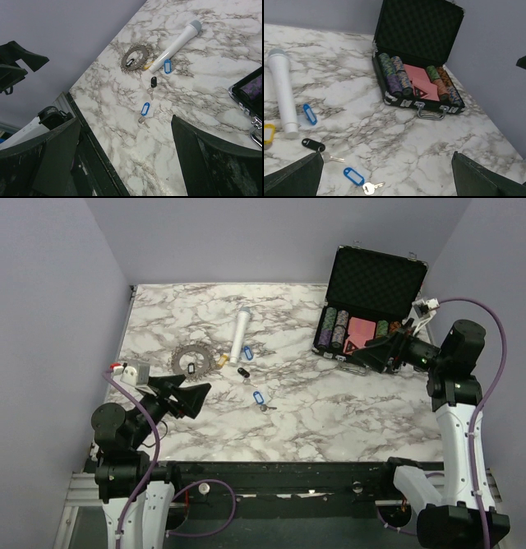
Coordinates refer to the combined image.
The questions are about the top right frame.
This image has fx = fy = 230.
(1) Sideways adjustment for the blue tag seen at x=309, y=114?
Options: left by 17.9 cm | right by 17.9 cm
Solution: left by 17.9 cm
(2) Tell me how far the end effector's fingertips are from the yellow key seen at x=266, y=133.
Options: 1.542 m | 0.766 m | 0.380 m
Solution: 0.380 m
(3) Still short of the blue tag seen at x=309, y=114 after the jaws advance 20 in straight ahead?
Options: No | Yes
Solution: No
